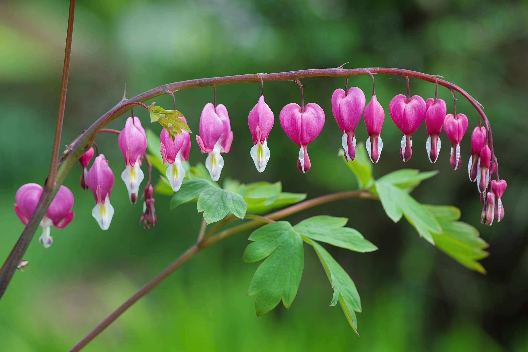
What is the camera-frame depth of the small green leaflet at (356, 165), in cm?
136.3
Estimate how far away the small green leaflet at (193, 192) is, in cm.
127.5
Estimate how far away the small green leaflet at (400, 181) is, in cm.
138.3
